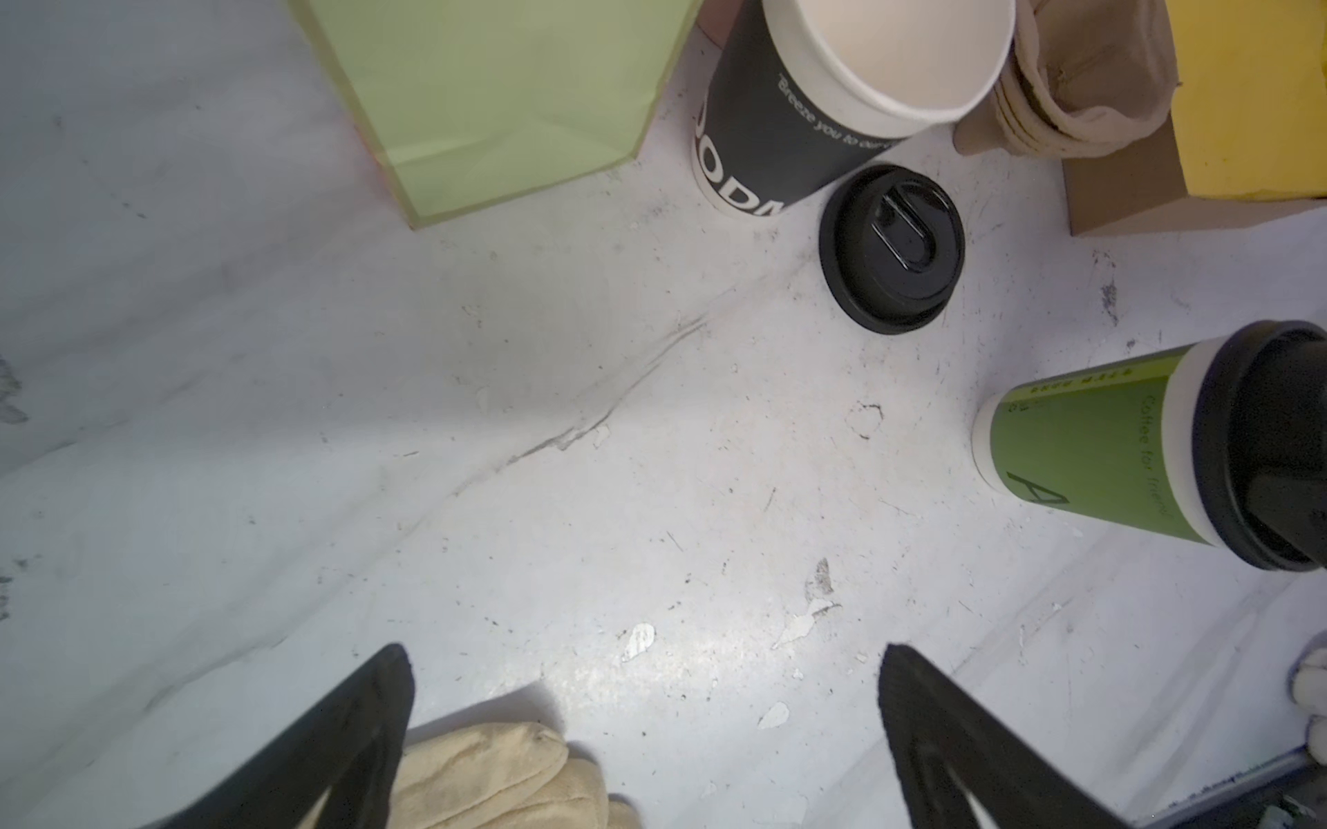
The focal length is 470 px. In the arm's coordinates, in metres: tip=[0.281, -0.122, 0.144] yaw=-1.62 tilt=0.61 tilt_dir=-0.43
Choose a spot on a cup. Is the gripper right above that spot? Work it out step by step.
Cup: pixel (836, 76)
Going straight down, the gripper lands at: (577, 551)
Offset right in the image ≈ 0.062 m
Offset up in the image ≈ 0.145 m
Image right, in the arm's axes = (cos(yaw), sin(yaw)) = (cos(-1.62), sin(-1.62)) = (-0.049, -0.999)
Image up, in the arm's axes = (-sin(yaw), cos(yaw)) = (0.999, -0.049)
Move = offset right × image right + offset up × image up = 0.062 × (-0.049, -0.999) + 0.145 × (0.999, -0.049) = (0.142, -0.069) m
New position = tip + move = (0.281, -0.122) + (0.142, -0.069) = (0.423, -0.191) m
Length of the move = √(0.142² + (-0.069)²) = 0.158 m
Lined up (within 0.02 m)? 0.158 ≥ 0.02, so no
